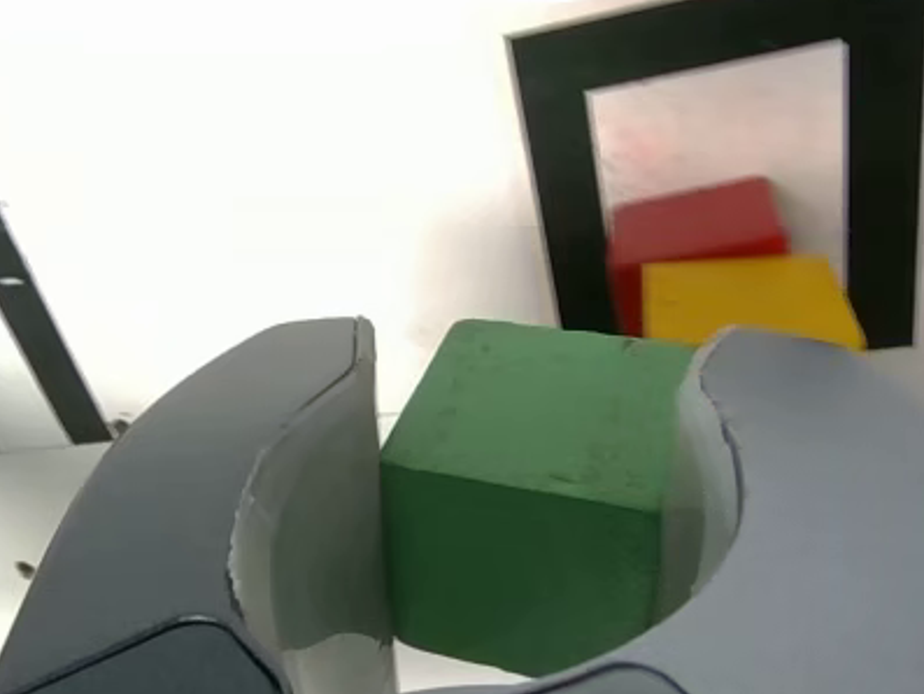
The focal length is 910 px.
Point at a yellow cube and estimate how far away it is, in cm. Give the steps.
Pixel: (778, 294)
Edge pixels: (642, 296), (847, 302)
Apparent span = sqrt((847 - 642)^2 + (302 - 296)^2) = 205 px
Physical span: about 4.2 cm
Depth = focal length * physical span / apparent span = 910 * 4.2 / 205 = 18.6 cm
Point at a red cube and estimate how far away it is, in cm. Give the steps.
Pixel: (731, 220)
Edge pixels: (610, 274), (785, 235)
Apparent span = sqrt((785 - 610)^2 + (274 - 235)^2) = 179 px
Physical span: about 4.0 cm
Depth = focal length * physical span / apparent span = 910 * 4.0 / 179 = 20.3 cm
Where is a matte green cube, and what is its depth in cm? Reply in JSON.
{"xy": [478, 541], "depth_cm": 11.6}
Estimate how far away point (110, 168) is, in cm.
27.8
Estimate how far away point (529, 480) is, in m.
0.110
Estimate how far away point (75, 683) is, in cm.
7.2
